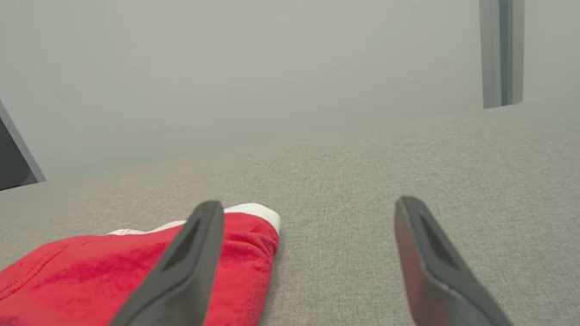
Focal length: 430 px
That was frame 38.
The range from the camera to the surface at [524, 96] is 73.7 centimeters.
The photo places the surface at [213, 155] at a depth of 52.4 centimeters.
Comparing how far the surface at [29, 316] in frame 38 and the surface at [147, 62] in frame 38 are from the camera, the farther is the surface at [147, 62] in frame 38.
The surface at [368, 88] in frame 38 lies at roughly 76.9 centimeters from the camera.
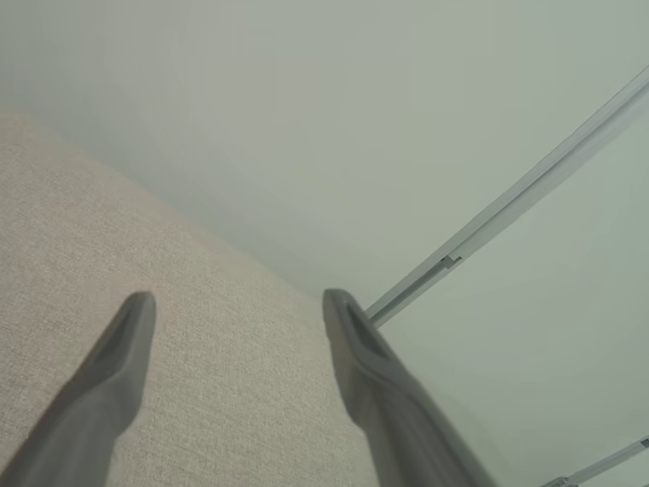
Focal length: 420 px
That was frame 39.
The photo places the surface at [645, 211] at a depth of 94.5 centimeters.
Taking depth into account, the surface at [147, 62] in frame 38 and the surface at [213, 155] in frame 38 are 38.0 centimeters apart.
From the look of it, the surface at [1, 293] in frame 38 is 23.5 centimeters from the camera.
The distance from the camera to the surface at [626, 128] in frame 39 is 85.0 centimeters.
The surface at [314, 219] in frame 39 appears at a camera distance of 80.9 centimeters.
